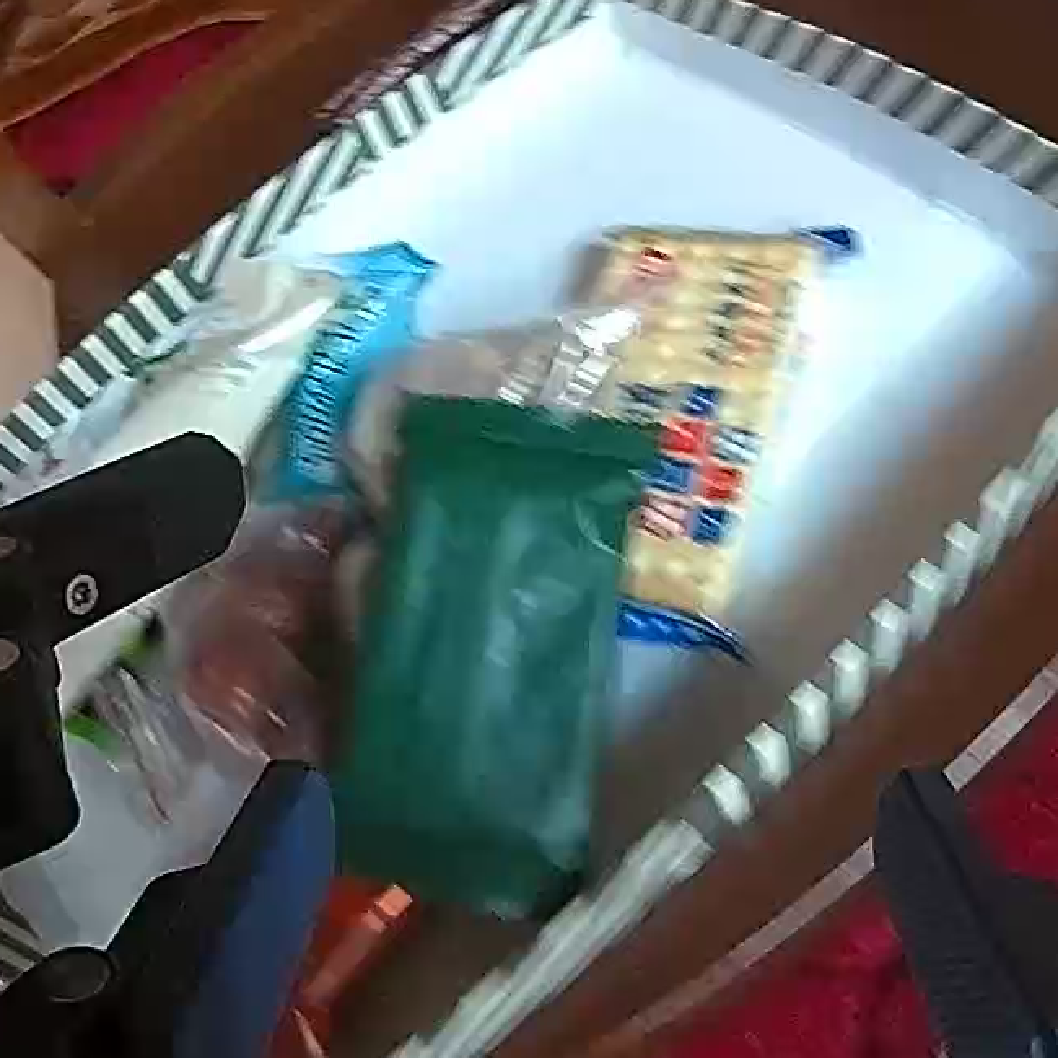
1. How wide is the green packet, for grasping purposes, in inches? Tell me briefly.
Somewhere near 1.8 inches.
2. Looking at this photo, what's the depth of the green packet, in inches? Tell me briefly.
About 7.0 inches.
3. What is the real-world size of the green packet at its longest, in inches? Tell me briefly.
Probably 3.7 inches.
